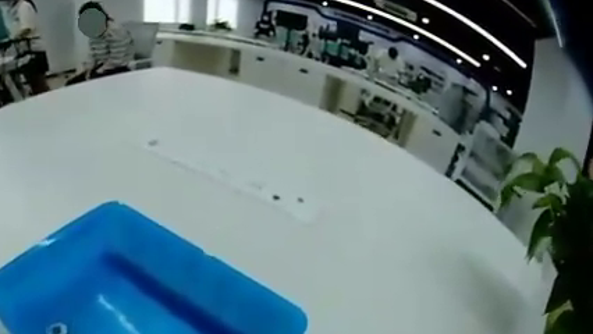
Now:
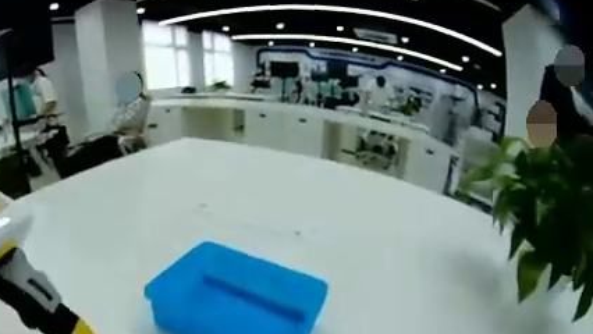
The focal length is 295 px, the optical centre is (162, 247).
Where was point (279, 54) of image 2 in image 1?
[288, 6]
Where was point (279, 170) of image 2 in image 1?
[266, 112]
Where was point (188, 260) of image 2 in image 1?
[80, 232]
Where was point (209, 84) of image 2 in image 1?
[210, 23]
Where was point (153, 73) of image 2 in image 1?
[152, 6]
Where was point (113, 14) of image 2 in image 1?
out of view
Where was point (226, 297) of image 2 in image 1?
[138, 295]
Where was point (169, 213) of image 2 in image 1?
[104, 150]
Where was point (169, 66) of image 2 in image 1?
[169, 1]
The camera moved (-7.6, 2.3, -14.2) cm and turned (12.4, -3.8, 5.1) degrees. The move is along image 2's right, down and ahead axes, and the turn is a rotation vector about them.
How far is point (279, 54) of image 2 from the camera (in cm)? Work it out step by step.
Match in image 1: (288, 6)
Lens distortion: too large to triangulate
Depth by eye ~ 456.0 cm
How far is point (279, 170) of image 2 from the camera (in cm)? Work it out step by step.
Match in image 1: (266, 112)
Lens distortion: too large to triangulate
Depth by eye ~ 76.0 cm
